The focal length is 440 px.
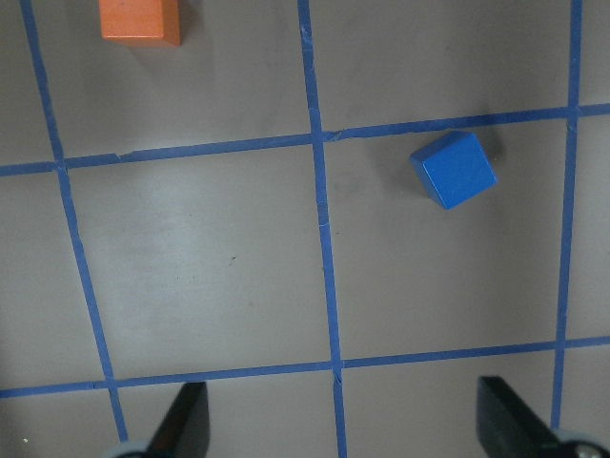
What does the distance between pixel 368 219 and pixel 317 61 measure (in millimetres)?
154

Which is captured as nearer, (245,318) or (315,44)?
(315,44)

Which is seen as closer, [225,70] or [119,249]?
[225,70]

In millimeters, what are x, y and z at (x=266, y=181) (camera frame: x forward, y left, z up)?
(425, 39, 45)

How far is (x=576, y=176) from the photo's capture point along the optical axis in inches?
16.61

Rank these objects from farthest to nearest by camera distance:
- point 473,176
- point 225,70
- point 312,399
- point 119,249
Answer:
1. point 312,399
2. point 119,249
3. point 225,70
4. point 473,176

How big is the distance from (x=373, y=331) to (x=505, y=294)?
14.0 centimetres

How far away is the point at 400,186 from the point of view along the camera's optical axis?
42.5 cm

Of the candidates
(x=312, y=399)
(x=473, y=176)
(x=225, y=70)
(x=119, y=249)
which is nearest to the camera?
(x=473, y=176)

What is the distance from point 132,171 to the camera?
42.2 centimetres

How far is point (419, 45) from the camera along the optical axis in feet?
1.291

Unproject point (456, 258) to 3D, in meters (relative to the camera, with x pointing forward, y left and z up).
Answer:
(0.443, -0.149, -0.029)

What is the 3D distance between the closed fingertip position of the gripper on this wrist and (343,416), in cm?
36.3

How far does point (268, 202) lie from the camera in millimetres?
430

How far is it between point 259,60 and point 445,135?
0.597ft

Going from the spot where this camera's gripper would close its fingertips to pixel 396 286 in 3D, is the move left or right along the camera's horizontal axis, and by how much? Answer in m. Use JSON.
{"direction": "right", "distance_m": 0.080}

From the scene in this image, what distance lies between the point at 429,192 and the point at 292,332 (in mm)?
199

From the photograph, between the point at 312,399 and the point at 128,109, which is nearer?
the point at 128,109

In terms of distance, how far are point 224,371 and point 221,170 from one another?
0.709 ft

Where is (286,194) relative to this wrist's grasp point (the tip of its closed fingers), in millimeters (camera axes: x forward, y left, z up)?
(267, 32, 91)

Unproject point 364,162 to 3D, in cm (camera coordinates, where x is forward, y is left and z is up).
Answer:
(42.0, -5.4, 6.3)

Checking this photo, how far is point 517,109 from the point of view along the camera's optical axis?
1.335 ft

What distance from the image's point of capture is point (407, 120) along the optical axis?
0.410 metres

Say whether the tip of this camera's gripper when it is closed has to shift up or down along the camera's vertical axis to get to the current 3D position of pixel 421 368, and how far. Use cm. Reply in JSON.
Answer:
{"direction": "down", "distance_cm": 9.2}

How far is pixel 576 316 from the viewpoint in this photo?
1.505 feet

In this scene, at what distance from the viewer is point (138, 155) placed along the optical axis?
0.418 metres

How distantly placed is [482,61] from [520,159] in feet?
0.322
